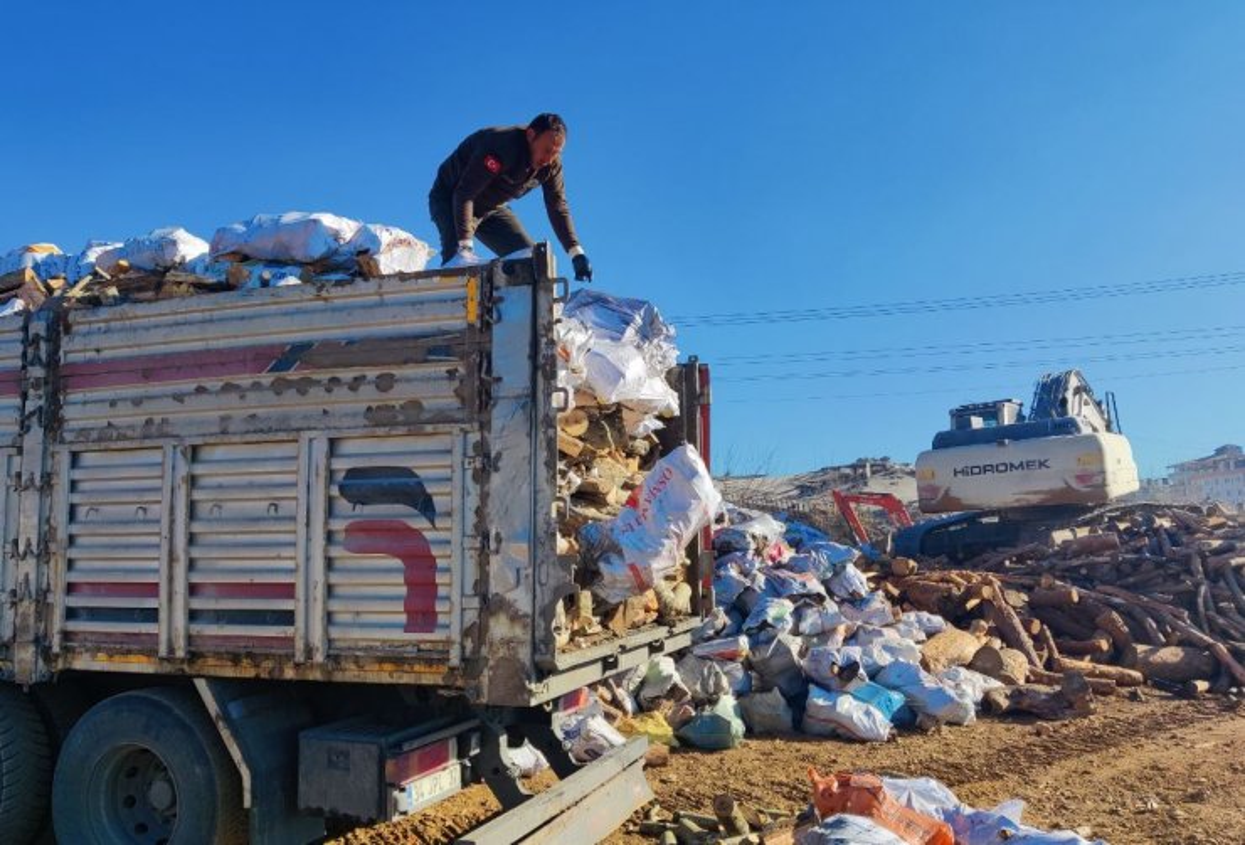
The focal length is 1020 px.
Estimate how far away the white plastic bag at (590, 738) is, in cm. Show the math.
Edge pixels: (572, 758), (620, 732)
True span ≈ 33.6 cm
Span in pixels = √((620 − 572)² + (758 − 732)²) = 55 px
Distance from the camera = focal length × true span / span in pixels = 1020 × 33.6 / 55 = 623.1 cm
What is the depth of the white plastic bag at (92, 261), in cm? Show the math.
Edge pixels: (68, 264), (120, 256)
True span ≈ 28.6 cm
Span in pixels = √((120 − 68)² + (264 − 256)²) = 53 px
Distance from the camera = focal length × true span / span in pixels = 1020 × 28.6 / 53 = 550.4 cm
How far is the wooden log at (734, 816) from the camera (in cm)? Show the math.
Edge pixels: (718, 794), (741, 835)
True span ≈ 24.5 cm
Span in pixels = √((741 − 718)² + (835 − 794)²) = 47 px
Distance from the camera = focal length × true span / span in pixels = 1020 × 24.5 / 47 = 531.7 cm
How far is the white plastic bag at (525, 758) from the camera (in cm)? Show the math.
Edge pixels: (519, 746), (535, 776)
True span ≈ 19.5 cm
Span in pixels = √((535 − 519)² + (776 − 746)²) = 34 px
Distance from the camera = focal length × true span / span in pixels = 1020 × 19.5 / 34 = 585.0 cm
